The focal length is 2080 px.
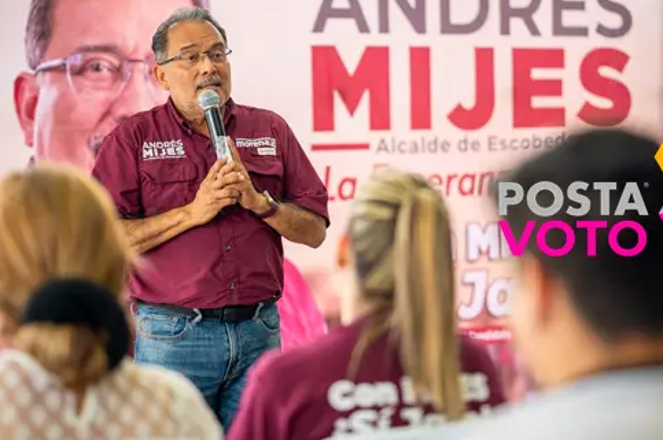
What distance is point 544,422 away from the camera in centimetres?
195

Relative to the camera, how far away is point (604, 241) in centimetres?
242

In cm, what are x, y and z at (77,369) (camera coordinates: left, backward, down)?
(37, -307, 22)

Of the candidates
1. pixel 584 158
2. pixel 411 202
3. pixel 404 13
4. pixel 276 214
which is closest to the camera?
pixel 584 158

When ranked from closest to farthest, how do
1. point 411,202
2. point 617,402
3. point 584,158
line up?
point 617,402 < point 584,158 < point 411,202

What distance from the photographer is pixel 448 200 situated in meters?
7.73

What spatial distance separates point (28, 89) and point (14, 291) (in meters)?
3.54

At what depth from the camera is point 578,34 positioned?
809 centimetres

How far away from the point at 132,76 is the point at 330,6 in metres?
0.88

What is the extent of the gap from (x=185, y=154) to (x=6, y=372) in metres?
3.24

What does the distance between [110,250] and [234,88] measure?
12.6 ft

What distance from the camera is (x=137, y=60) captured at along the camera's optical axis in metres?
6.86

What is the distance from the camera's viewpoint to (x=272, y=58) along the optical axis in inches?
284

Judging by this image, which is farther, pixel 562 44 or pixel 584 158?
pixel 562 44

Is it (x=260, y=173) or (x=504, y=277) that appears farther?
(x=504, y=277)

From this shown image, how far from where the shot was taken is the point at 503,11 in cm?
787

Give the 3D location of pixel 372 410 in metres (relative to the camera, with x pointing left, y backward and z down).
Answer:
(-0.08, -3.87, 0.35)

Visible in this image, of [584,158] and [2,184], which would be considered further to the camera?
[2,184]

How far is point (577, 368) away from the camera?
2.27m

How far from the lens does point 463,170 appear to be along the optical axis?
7.80 meters

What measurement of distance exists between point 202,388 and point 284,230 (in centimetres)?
59

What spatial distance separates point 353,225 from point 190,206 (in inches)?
79.2

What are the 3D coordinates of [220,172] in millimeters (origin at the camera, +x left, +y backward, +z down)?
(318, -5954, -137)
